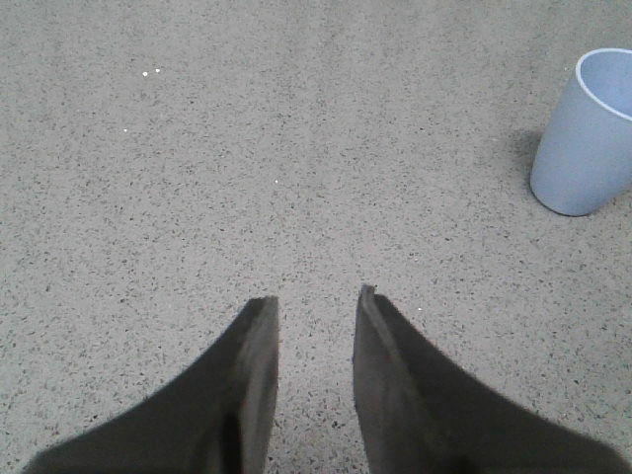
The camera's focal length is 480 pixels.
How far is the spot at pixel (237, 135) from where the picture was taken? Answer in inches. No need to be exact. The camera is 16 inches from the spot at pixel (237, 135).
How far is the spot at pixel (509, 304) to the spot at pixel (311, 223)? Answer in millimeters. That's roughly 147 millimeters.
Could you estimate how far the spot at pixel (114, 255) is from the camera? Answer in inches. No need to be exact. Approximately 13 inches.
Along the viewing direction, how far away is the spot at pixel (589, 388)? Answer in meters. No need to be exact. Estimated at 0.30 meters.
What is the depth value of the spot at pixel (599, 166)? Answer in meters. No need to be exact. I'd say 0.32 meters.
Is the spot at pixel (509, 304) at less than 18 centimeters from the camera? nope
